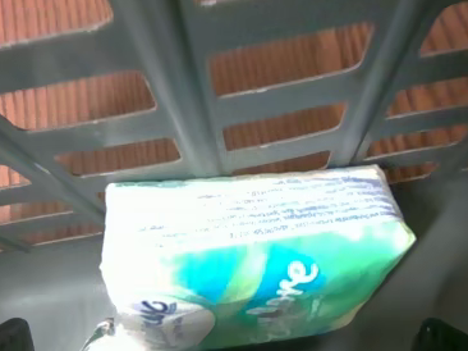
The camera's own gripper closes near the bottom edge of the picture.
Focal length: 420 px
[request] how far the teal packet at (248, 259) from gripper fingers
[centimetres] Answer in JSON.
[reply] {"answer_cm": 2.1}
